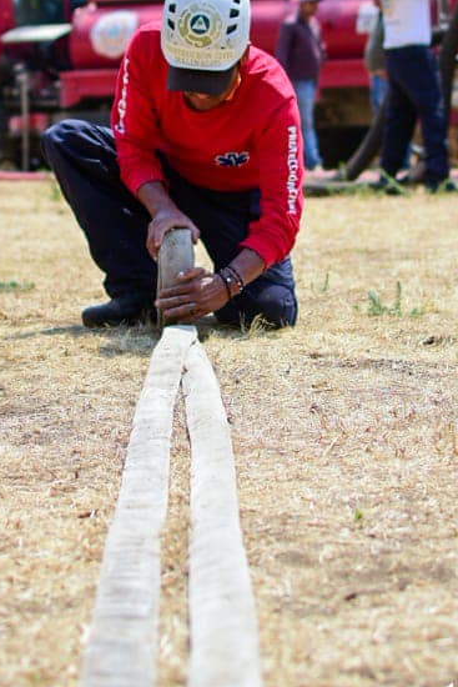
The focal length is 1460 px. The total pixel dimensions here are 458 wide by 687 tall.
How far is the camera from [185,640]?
2.35 meters

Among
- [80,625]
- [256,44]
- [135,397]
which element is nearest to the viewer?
[80,625]

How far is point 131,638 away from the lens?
2.21 metres

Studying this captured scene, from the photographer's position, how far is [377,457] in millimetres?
3427

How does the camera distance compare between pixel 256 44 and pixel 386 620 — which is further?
pixel 256 44

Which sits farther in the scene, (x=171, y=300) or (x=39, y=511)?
(x=171, y=300)

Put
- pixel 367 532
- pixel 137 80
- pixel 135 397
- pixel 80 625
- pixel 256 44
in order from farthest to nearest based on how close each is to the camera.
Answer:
pixel 256 44, pixel 137 80, pixel 135 397, pixel 367 532, pixel 80 625

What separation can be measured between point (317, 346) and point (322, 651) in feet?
8.42

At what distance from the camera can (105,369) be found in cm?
450

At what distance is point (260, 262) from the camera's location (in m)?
4.69

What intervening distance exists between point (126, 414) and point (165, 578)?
1.31 m

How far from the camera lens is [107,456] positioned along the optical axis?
3.48m

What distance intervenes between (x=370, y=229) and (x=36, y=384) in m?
4.55

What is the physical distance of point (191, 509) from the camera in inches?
111

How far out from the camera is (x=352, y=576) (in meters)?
2.64

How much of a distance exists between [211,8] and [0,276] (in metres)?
2.79

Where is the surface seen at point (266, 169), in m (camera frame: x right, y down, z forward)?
(0.12, -0.57, 4.77)

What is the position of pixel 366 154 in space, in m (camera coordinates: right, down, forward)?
(1.14, -1.57, 12.08)

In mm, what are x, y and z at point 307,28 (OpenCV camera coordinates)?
(748, -2988, 13741)

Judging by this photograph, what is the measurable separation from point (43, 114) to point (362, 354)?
13937mm

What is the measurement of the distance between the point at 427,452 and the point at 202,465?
0.63 m

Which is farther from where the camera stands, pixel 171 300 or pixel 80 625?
pixel 171 300

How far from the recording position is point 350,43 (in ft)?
53.0
